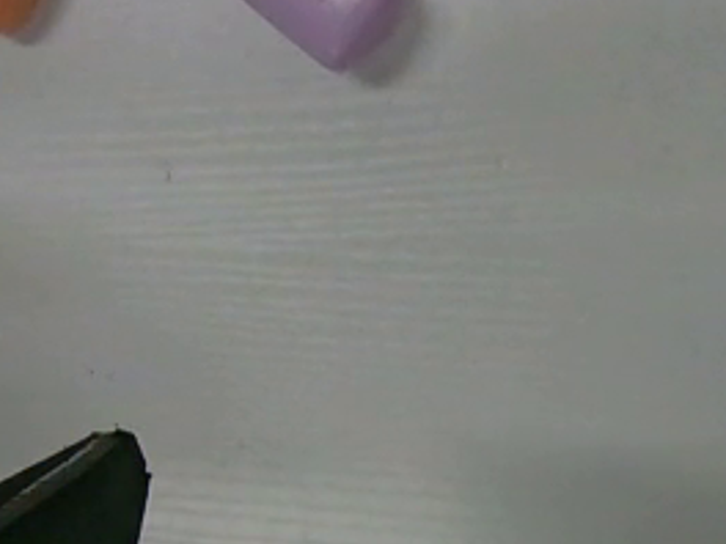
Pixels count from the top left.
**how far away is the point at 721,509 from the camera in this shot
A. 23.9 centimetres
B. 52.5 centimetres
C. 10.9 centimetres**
A.

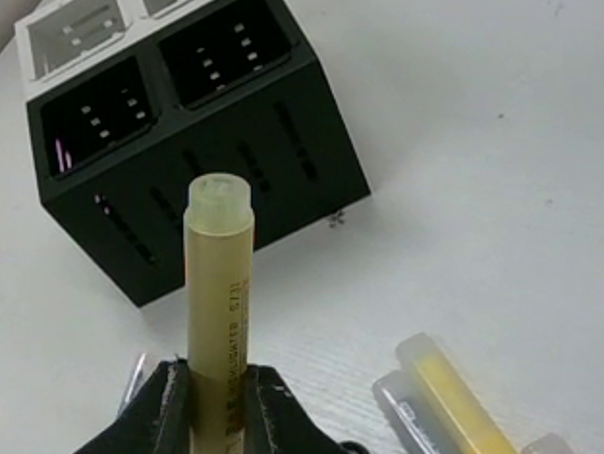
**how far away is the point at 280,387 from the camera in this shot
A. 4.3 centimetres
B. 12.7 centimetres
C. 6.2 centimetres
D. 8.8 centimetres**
B.

